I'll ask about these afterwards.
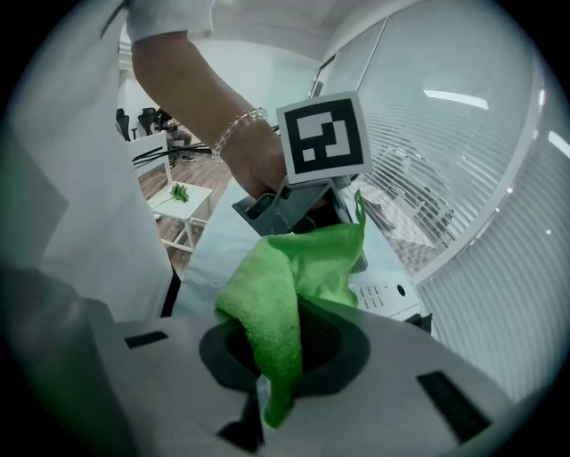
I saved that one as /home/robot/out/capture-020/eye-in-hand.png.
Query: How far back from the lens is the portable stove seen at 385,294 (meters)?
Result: 0.158 metres
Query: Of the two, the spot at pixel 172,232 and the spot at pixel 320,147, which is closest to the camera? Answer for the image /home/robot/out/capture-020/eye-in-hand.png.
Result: the spot at pixel 320,147
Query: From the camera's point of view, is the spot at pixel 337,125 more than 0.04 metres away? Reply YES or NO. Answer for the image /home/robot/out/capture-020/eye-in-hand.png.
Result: YES
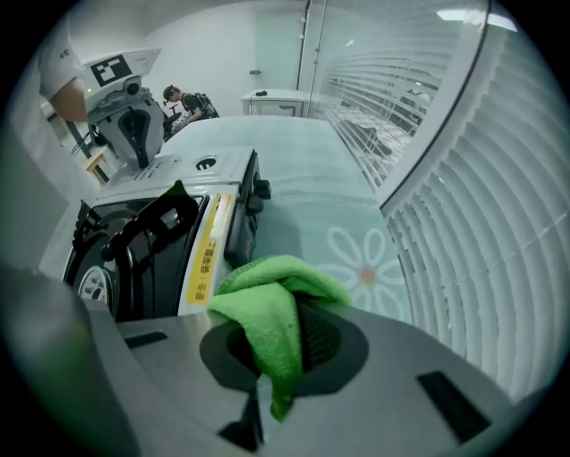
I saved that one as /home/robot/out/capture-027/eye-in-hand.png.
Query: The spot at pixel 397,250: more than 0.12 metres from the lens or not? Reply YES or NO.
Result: YES
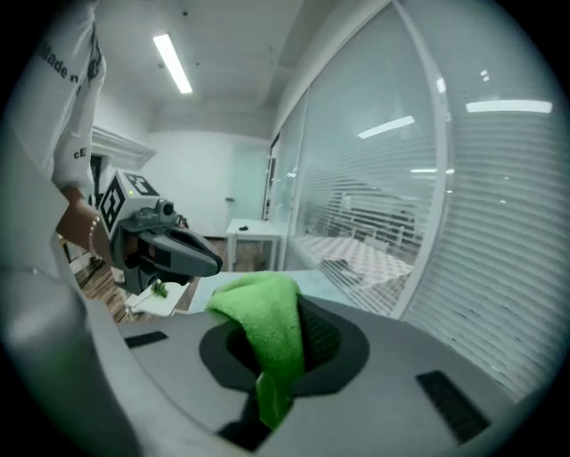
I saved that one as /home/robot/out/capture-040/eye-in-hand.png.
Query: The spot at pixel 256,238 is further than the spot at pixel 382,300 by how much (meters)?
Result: 1.061 metres
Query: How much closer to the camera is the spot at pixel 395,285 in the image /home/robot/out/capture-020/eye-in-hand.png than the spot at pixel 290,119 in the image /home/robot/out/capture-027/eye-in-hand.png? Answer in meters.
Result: 0.254 metres
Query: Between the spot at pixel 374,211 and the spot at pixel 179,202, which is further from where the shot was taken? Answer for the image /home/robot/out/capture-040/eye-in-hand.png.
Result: the spot at pixel 179,202
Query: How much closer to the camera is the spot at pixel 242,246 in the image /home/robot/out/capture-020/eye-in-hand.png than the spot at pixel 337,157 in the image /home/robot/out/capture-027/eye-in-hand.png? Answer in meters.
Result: 0.051 metres
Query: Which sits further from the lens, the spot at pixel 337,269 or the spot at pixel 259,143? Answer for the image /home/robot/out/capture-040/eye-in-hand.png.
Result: the spot at pixel 259,143
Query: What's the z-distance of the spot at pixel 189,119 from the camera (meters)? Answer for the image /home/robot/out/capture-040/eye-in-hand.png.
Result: 2.163 metres
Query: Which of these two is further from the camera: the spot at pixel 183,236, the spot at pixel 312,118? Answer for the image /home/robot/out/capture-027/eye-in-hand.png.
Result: the spot at pixel 312,118
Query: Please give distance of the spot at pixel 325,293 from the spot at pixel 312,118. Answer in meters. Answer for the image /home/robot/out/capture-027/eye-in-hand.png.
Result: 1.218 metres
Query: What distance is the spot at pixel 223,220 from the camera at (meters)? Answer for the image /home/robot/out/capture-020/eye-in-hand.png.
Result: 0.283 metres
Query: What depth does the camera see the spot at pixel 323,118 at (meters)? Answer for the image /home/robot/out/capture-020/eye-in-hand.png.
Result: 0.079 metres
